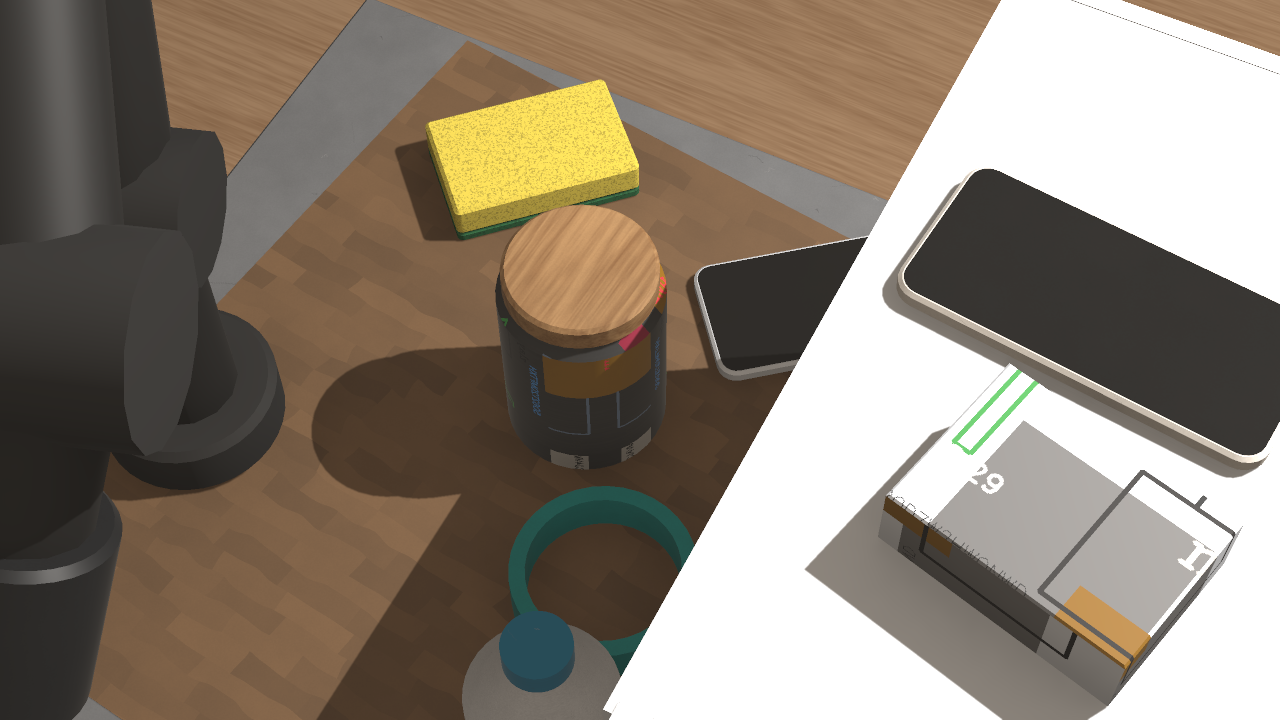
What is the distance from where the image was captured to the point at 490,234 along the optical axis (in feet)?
3.684

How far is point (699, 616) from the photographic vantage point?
2.229 ft

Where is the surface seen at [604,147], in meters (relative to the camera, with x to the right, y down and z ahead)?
(-0.020, -0.117, 1.122)

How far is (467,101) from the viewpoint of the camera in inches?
46.25

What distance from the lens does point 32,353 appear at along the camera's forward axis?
0.605 metres

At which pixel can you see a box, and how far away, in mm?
[1058,532], 662 mm

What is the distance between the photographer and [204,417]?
3.339ft

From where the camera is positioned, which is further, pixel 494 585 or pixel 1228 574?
pixel 494 585

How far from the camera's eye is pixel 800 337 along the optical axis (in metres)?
1.074

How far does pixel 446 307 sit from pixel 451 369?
0.131ft

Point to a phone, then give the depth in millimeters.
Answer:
(1104, 314), 735 millimeters

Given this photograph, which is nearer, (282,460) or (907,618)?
(907,618)

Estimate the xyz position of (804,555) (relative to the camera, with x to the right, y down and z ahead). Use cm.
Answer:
(5.6, 6.6, 69.2)

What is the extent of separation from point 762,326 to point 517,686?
1.054 ft

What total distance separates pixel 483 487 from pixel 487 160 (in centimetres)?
19.3

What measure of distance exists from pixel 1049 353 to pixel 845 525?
100mm

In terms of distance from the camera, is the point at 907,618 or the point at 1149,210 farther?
the point at 1149,210

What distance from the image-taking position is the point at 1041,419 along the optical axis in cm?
68.5

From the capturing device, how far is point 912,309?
74.6 cm
